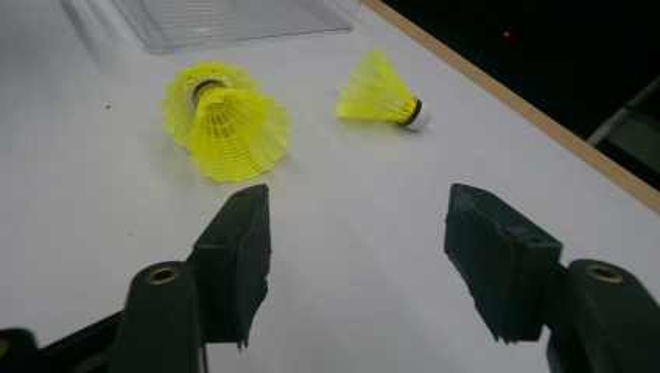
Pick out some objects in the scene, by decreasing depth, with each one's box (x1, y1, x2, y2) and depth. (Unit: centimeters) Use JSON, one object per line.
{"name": "clear plastic tray", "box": [112, 0, 360, 51], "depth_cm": 32.8}
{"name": "yellow shuttlecock", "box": [336, 47, 430, 131], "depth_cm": 27.3}
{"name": "yellow shuttlecock", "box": [188, 89, 290, 182], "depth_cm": 24.3}
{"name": "yellow shuttlecock", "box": [162, 61, 258, 146], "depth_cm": 21.9}

